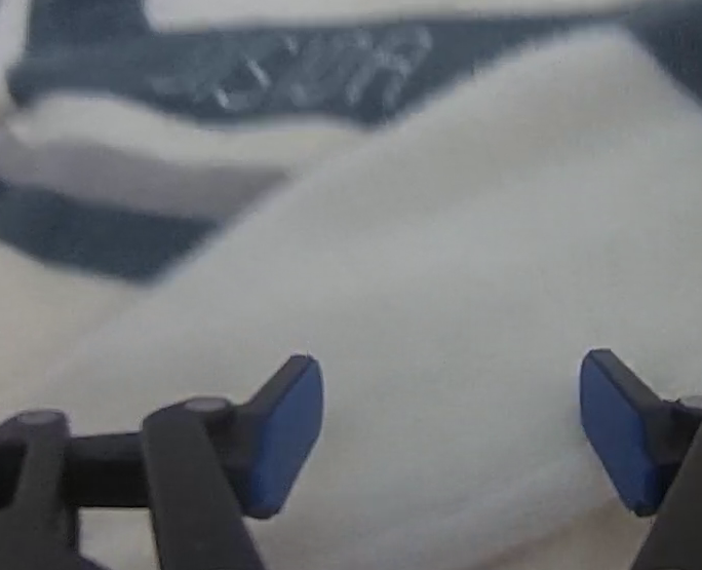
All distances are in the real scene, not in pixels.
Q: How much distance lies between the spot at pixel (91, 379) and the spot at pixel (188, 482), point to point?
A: About 16 centimetres.
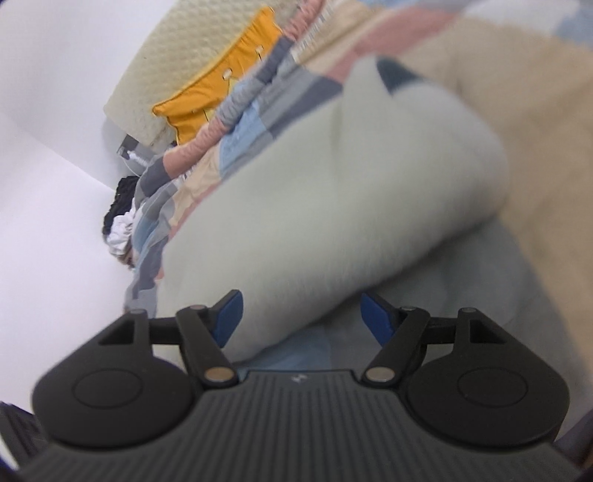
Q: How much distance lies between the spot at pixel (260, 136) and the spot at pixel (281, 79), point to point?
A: About 21 centimetres.
